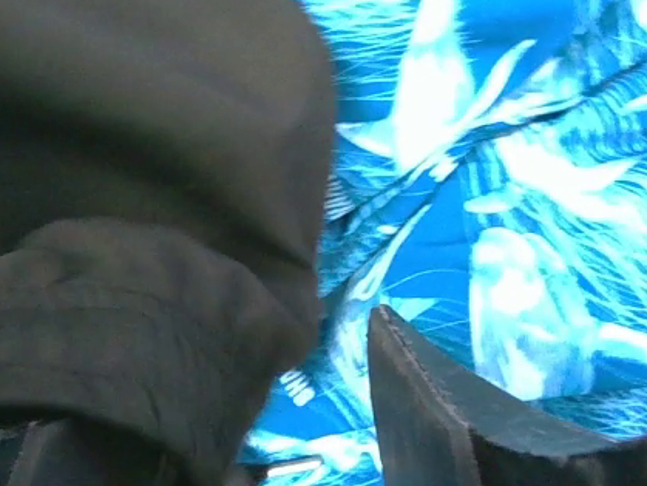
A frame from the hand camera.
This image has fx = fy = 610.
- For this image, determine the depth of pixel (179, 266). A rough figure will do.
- 13 cm.
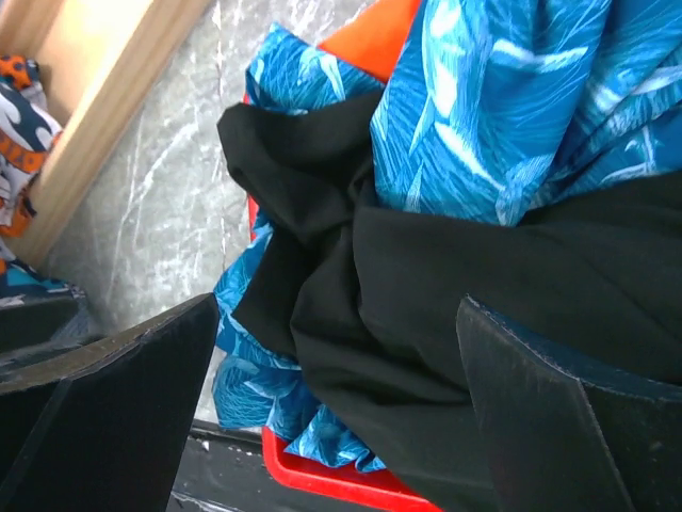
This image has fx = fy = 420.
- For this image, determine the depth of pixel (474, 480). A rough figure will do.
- 21 cm.
